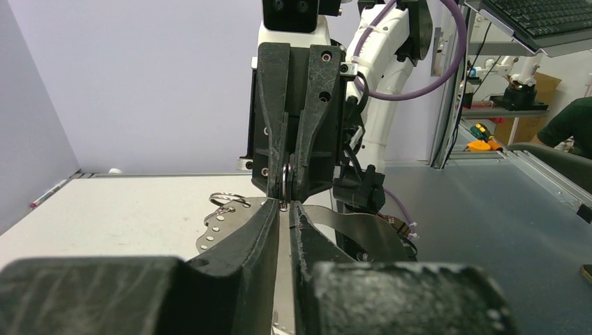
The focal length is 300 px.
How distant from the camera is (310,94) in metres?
0.194

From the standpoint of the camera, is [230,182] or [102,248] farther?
[230,182]

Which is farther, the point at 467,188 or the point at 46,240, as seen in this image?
the point at 467,188

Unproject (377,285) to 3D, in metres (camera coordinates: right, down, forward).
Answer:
(0.009, 0.012, 0.032)

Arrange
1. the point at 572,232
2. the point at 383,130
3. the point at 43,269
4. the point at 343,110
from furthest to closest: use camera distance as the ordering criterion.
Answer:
the point at 572,232 → the point at 383,130 → the point at 343,110 → the point at 43,269

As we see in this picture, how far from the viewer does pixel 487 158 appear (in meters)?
0.843

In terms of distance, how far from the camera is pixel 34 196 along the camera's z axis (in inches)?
29.89

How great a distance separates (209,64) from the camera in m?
0.747

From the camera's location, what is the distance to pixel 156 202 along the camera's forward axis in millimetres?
714

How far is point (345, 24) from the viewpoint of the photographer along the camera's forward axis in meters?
0.700

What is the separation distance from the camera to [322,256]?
0.262 feet

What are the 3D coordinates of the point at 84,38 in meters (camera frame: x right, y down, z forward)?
(-0.512, -0.325, 0.727)

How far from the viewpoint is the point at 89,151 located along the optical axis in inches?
34.37

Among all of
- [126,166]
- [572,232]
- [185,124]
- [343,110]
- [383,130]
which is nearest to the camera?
[343,110]

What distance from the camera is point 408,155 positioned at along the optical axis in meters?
0.839

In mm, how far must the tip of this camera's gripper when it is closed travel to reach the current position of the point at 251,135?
95

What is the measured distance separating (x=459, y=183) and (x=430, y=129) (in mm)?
159

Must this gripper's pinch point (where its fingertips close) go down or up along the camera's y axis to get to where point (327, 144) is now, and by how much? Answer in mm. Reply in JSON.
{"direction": "up", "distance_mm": 36}

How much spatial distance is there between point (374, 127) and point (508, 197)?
422mm

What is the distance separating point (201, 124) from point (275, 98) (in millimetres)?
680

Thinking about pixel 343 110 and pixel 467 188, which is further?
pixel 467 188

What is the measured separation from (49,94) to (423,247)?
98.5cm

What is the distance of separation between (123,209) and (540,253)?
33.64 inches

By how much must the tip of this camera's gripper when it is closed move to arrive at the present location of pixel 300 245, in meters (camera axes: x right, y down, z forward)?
(0.007, 0.005, -0.061)

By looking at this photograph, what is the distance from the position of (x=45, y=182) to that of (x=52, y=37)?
36.7 cm

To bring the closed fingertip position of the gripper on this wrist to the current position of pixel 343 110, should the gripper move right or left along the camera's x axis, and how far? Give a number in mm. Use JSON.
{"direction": "right", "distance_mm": 41}

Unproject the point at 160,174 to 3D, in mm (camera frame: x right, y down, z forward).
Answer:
(-371, 10, 837)
